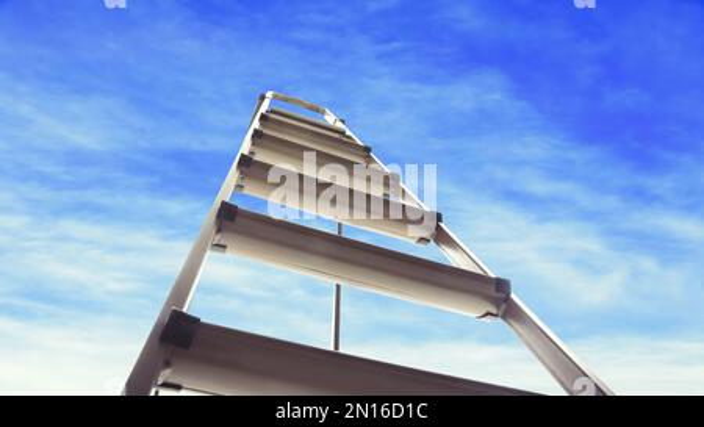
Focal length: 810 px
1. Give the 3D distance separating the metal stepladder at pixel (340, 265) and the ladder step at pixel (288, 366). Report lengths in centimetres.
23.0 centimetres
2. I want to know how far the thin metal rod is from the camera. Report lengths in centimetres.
122.2 centimetres
